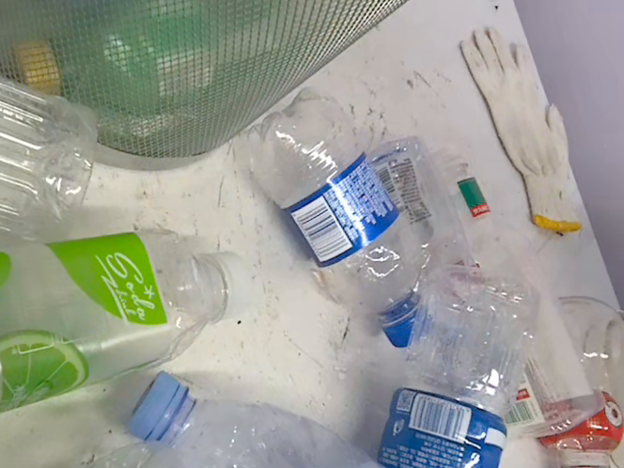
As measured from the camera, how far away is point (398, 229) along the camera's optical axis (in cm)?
39.2

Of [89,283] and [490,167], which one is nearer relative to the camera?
[89,283]

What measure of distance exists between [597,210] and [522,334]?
44.4cm

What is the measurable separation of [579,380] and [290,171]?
0.255m

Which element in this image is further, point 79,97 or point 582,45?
point 582,45

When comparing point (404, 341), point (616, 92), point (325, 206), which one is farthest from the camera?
point (616, 92)

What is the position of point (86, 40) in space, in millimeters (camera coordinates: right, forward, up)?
(-98, 268, 77)

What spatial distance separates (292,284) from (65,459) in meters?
0.178

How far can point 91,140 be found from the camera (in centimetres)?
26.8

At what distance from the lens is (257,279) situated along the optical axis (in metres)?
0.380

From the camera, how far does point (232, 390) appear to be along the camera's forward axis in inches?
13.30

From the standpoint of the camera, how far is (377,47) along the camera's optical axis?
0.570 meters

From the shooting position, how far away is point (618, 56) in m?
0.800

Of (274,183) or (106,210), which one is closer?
(106,210)

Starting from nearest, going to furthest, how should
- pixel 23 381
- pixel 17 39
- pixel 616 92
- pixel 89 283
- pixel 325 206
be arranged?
pixel 23 381 → pixel 89 283 → pixel 17 39 → pixel 325 206 → pixel 616 92

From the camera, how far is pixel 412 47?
61.0cm

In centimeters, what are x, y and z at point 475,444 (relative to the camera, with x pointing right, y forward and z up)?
(8.5, 35.4, -10.8)

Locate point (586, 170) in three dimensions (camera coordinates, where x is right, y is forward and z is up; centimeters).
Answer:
(31.2, 81.8, 6.5)

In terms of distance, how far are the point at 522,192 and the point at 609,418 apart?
9.06 inches

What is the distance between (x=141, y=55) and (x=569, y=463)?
42.0 centimetres

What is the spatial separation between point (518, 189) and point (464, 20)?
0.573ft

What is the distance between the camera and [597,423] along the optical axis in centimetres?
48.4

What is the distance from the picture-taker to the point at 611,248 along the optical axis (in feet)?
2.603
